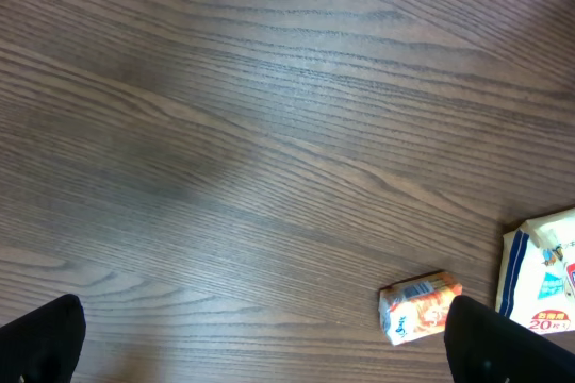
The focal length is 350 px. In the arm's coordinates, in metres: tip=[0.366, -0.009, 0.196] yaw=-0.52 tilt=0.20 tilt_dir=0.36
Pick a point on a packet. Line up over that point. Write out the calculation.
Packet: at (414, 302)
Going straight down, the gripper lands at: (226, 160)
Gap right in the image ≈ 0.173 m
Gap up in the image ≈ -0.133 m
Image right, in the arm's axes = (cos(yaw), sin(yaw)) = (cos(-0.52), sin(-0.52)) = (0.868, -0.497)
Image up, in the arm's axes = (-sin(yaw), cos(yaw)) = (0.497, 0.868)
Move = gap right × image right + gap up × image up = 0.173 × (0.868, -0.497) + (-0.133) × (0.497, 0.868) = (0.084, -0.201) m
New position = tip + move = (0.366, -0.009) + (0.084, -0.201) = (0.450, -0.210) m
Distance to move = √(0.084² + (-0.201)²) = 0.218 m
Already lined up (within 0.02 m)? 0.218 ≥ 0.02, so no
